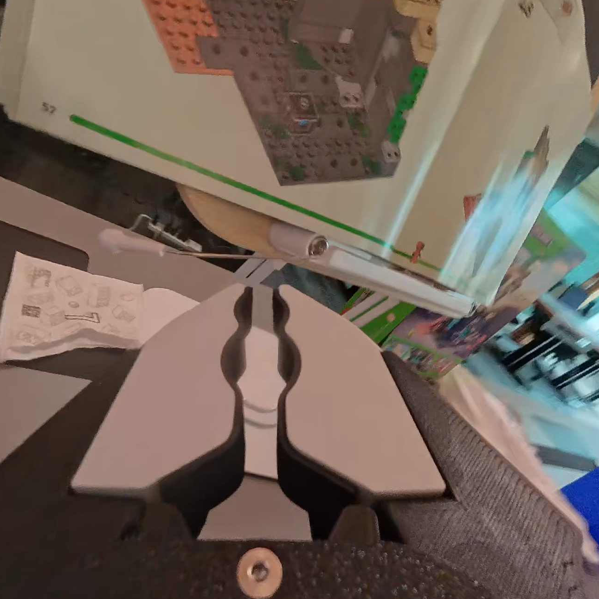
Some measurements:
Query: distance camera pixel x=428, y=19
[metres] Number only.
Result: 0.169
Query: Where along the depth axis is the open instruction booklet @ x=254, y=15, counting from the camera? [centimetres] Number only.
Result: 13.1
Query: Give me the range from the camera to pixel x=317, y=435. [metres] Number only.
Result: 0.072
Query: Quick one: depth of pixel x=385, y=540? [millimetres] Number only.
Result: 60
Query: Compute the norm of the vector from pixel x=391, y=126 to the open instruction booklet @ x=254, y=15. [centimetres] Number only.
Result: 7.7
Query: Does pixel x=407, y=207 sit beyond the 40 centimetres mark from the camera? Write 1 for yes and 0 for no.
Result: 0
